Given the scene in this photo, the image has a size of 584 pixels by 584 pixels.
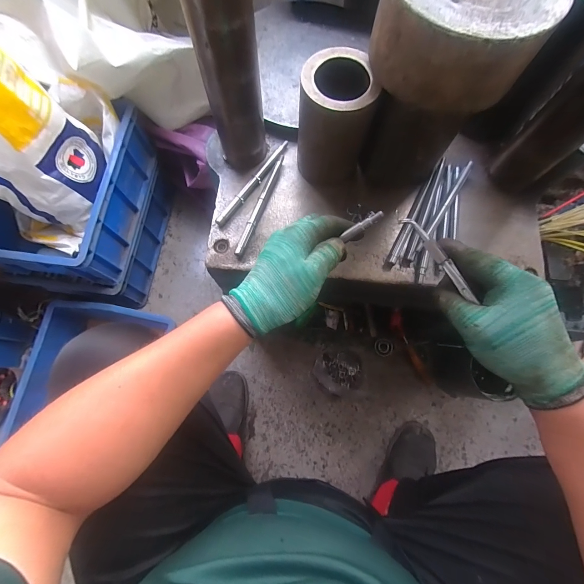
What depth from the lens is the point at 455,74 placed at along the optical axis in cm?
25.2

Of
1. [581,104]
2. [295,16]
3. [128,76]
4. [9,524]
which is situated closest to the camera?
[9,524]

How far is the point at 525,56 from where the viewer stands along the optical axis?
248 millimetres

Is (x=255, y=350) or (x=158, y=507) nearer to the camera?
(x=158, y=507)

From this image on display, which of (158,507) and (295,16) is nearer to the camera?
(158,507)

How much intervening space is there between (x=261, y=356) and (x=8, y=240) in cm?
64.0

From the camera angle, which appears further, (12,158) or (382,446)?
(382,446)

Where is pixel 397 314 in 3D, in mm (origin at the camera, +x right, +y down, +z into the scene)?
(272, 58, 776)

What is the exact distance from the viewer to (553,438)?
0.265 metres

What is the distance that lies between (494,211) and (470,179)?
59mm

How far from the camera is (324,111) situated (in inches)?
12.46

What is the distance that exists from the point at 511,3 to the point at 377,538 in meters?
0.528

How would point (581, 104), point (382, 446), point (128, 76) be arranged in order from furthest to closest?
1. point (382, 446)
2. point (128, 76)
3. point (581, 104)

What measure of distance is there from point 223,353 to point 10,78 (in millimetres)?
556

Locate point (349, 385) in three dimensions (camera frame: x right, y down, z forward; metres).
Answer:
(0.145, 0.235, 0.757)

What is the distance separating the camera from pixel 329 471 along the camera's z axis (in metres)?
0.730

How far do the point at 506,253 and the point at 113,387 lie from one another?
498 millimetres

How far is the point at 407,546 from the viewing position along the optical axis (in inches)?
14.40

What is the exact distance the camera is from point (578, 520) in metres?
0.265

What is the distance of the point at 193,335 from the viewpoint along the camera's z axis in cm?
27.8

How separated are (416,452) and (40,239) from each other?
0.973 m

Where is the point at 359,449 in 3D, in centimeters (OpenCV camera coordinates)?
(16.7, 39.1, 75.0)

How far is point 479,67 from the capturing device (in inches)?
9.61
